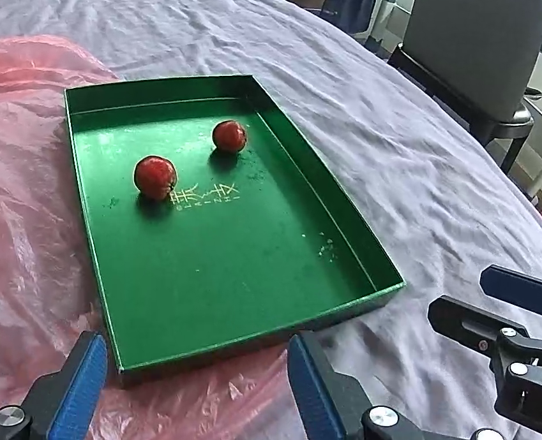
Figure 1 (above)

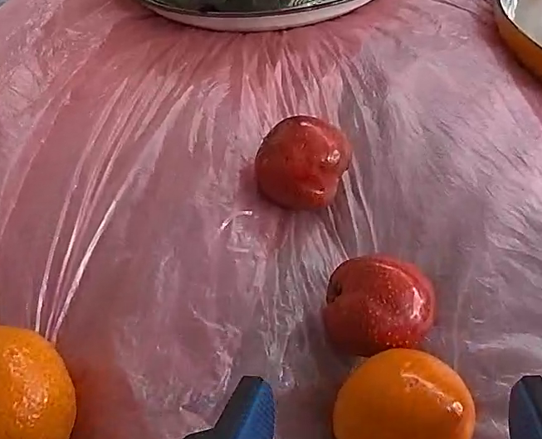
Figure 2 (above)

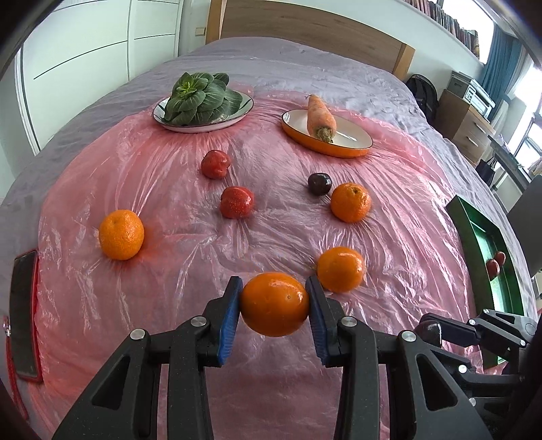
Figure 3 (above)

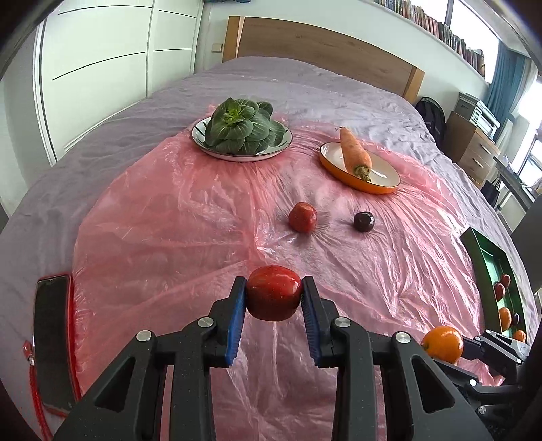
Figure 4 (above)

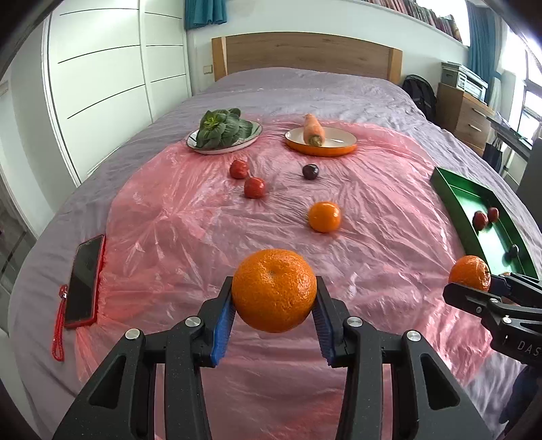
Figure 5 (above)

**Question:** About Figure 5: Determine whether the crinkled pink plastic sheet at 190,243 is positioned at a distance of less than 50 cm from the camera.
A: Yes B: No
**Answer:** A

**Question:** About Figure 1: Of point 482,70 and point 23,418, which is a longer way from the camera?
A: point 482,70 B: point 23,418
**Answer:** A

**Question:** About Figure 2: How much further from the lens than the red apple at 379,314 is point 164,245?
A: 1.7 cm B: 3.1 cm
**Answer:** B

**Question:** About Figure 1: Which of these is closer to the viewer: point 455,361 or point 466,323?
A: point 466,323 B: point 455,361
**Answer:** A

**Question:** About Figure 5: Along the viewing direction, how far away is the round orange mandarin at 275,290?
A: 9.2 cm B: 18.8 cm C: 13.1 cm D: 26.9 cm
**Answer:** A

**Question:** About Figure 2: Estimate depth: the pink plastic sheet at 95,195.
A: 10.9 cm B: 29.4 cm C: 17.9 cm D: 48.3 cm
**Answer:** C

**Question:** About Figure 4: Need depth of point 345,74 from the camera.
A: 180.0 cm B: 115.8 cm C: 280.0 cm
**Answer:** B

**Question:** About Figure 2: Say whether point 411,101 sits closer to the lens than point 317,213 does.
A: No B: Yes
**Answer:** A

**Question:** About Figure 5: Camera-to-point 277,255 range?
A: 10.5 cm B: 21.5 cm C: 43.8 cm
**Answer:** A

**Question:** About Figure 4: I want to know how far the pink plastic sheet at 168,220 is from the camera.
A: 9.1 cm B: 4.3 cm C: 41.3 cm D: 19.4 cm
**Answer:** D

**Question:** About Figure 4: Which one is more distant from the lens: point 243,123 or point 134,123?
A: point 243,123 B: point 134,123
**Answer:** B

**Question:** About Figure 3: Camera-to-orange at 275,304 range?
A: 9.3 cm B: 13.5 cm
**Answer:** A

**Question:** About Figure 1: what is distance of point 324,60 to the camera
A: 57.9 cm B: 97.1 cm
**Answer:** A

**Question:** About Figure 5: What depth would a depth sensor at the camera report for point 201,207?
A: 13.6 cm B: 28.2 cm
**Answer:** B

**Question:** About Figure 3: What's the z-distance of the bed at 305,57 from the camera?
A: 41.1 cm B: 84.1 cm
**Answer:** B

